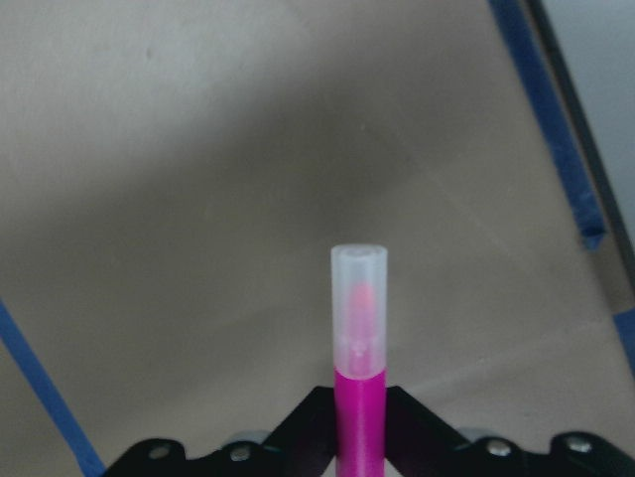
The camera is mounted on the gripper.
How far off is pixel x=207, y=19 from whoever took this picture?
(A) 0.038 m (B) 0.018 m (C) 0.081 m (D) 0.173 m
(D) 0.173 m
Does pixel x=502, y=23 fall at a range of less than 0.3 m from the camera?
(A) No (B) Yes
(B) Yes
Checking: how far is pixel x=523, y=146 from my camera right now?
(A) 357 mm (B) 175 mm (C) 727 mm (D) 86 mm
(B) 175 mm
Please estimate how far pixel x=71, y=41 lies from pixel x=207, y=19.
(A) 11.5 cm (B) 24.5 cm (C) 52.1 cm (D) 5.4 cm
(D) 5.4 cm
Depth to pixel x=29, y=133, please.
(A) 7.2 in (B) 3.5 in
(A) 7.2 in
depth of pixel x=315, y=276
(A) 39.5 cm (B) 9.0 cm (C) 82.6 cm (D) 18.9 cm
(D) 18.9 cm
